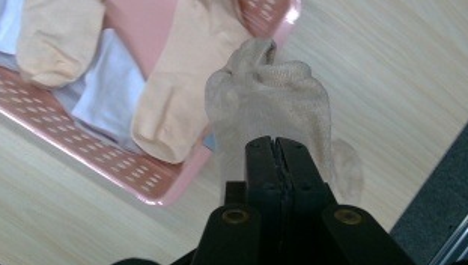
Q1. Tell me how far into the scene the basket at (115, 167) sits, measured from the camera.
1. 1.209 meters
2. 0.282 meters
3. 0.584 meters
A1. 2. 0.282 meters

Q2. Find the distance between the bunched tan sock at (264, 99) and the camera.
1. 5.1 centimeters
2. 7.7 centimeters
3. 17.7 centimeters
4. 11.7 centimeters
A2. 3. 17.7 centimeters

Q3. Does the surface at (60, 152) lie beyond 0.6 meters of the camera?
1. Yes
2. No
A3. 2. No

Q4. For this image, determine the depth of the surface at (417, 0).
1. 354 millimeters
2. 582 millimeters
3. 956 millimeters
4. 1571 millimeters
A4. 1. 354 millimeters

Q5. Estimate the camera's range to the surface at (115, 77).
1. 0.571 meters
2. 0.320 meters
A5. 2. 0.320 meters

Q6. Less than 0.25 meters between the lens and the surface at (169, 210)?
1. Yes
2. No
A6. 2. No

